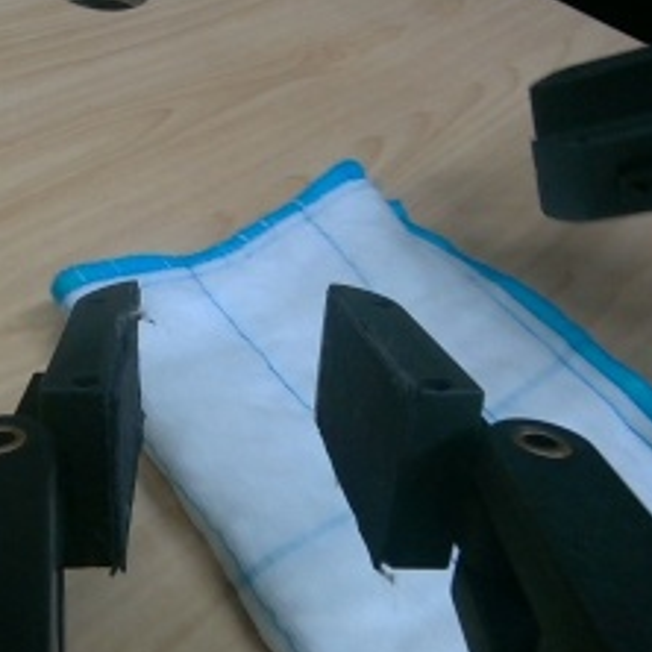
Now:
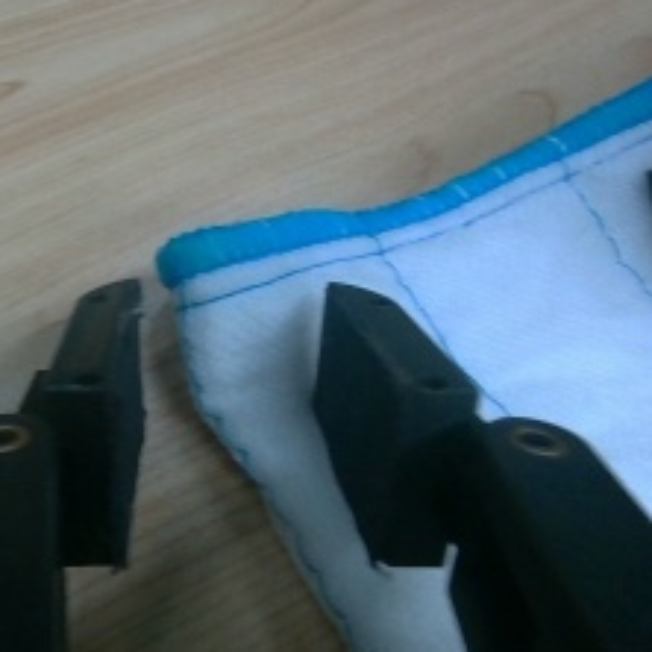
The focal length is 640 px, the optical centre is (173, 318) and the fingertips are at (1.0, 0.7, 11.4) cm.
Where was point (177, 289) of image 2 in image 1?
[65, 308]
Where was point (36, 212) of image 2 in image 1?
out of view
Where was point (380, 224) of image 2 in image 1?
[193, 260]
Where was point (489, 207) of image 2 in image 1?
[261, 243]
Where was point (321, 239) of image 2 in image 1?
[152, 268]
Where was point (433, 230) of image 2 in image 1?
[227, 261]
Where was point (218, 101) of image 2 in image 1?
[90, 197]
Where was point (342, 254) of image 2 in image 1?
[168, 277]
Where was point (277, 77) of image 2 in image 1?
[128, 180]
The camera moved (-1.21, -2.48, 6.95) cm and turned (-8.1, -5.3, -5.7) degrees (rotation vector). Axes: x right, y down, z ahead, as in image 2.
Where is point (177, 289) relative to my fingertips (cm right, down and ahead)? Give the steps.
Same point in image 1: (65, 308)
Lens distortion: small
Without the rotation = (65, 308) rotated by (8.1, 5.3, 5.7) degrees = (130, 210)
Shift in y = 210 - 289 = -79 px
Pixels from centre = 210 - 318 = -108 px
Depth = (focal length · move down - pixels from centre · move ahead) / shift = (640 · (-2.48) - (-108) · 6.95) / (-79) = (-1587.2 - (-750.6)) / (-79) = -836.6 / (-79) = 10.6 cm
Right of the camera = (x - centre x) · depth / focal length = (177 - 173) · 10.6 / 640 = 0.1 cm
Down from the camera = (y - centre y) · depth / focal length = (289 - 318) · 10.6 / 640 = -0.5 cm
From the fingertips = (right, down, depth) - fingertips = (0.1, -0.5, 10.6) - (1.0, 0.7, 11.4) = (-0.9, -1.2, -0.8) cm
Between the fingers? maybe
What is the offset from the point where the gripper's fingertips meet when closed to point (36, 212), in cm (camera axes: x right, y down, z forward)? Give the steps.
Same point in image 1: out of view, so can't triangulate
Estimated depth ≈ 12.8 cm
Right of the camera = (x - centre x) · depth / focal length = (36 - 173) · 12.8 / 640 = -2.7 cm
Down from the camera = (y - centre y) · depth / focal length = (212 - 318) · 12.8 / 640 = -2.1 cm
From the fingertips = (right, down, depth) - fingertips = (-2.7, -2.1, 12.8) - (1.0, 0.7, 11.4) = (-3.7, -2.8, 1.4) cm
Between the fingers? no
